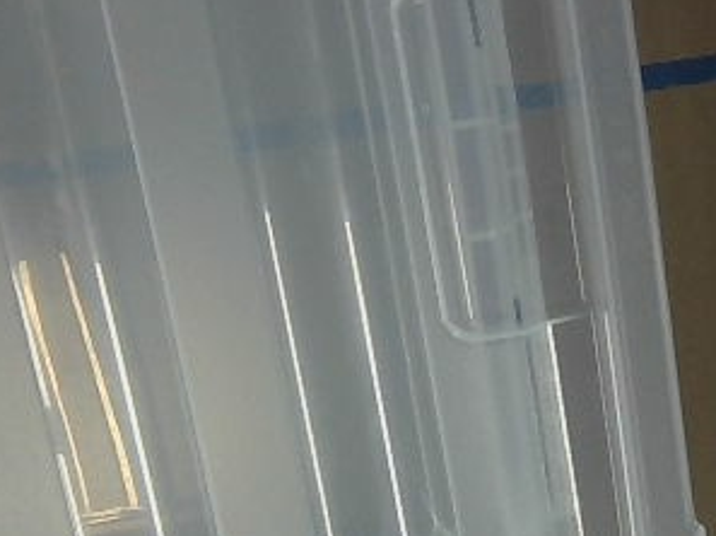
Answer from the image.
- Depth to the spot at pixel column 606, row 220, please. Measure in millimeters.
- 272 millimeters
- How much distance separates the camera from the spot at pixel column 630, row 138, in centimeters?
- 27.1 centimeters
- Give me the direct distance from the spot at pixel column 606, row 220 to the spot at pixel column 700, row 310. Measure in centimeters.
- 18.7 centimeters
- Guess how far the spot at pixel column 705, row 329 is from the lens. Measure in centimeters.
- 44.1 centimeters
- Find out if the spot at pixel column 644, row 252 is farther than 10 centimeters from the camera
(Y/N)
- Y
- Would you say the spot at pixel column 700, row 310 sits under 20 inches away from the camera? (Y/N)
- Y
